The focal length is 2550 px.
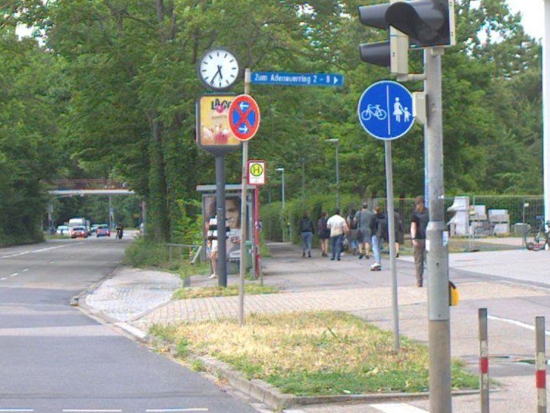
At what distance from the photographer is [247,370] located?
81.8 ft

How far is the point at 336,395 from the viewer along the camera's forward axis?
69.3ft

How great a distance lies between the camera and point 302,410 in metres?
20.8

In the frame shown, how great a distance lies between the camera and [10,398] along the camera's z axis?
2256 cm

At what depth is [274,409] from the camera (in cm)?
2137

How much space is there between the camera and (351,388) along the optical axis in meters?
21.6
